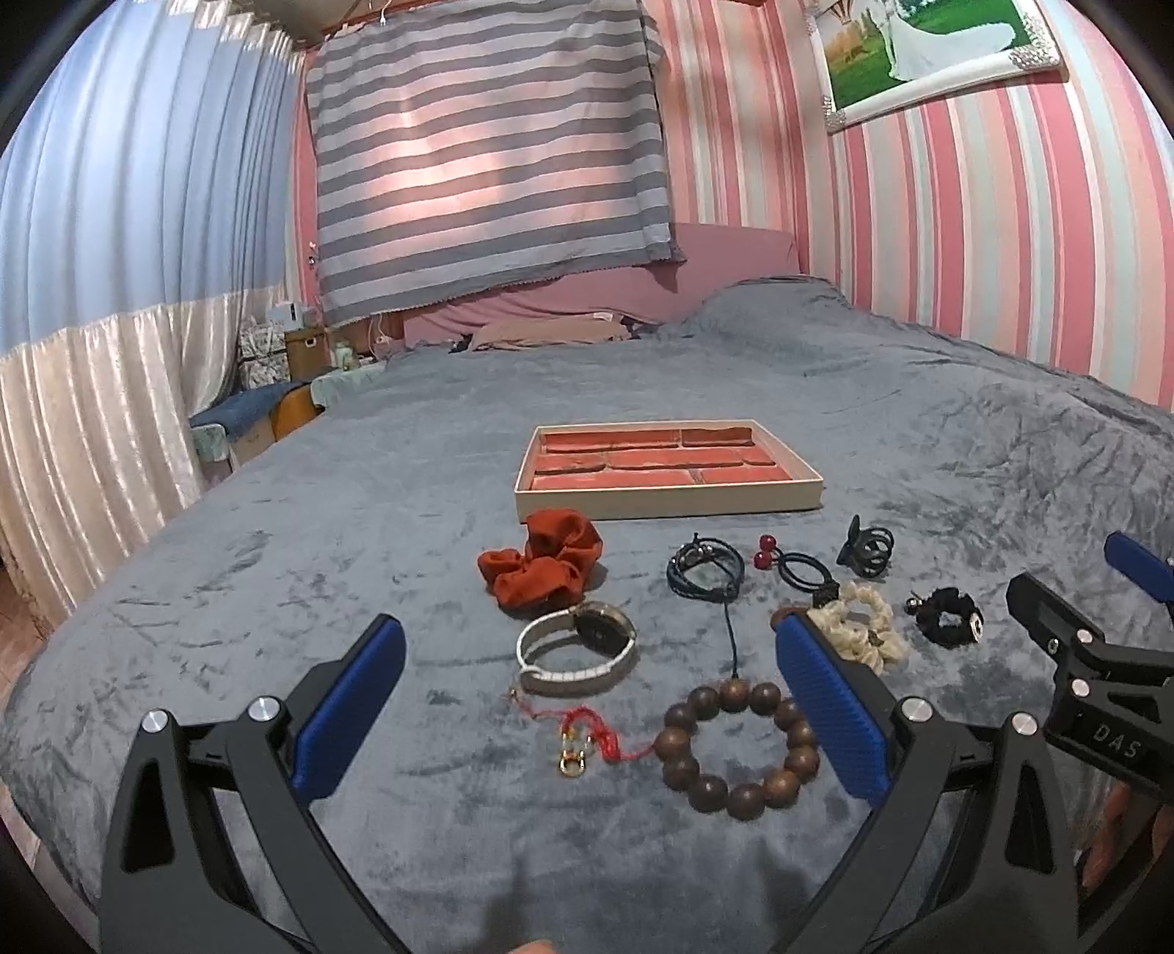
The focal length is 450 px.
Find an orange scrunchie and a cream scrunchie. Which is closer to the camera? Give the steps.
Orange scrunchie: at (564, 544), depth: about 35.1 cm
Cream scrunchie: at (874, 643), depth: about 24.9 cm
Compare the depths: 24.9 < 35.1
Answer: cream scrunchie
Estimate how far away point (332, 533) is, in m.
0.45
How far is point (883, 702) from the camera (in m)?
0.07
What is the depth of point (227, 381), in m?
1.60
